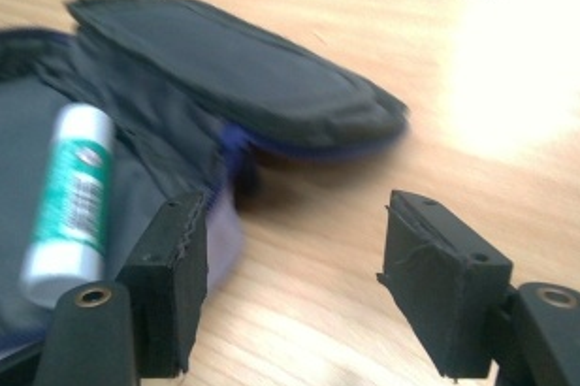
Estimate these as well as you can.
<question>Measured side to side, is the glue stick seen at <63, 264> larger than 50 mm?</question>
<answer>No.</answer>
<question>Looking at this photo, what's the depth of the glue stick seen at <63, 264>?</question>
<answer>5.6 in.</answer>
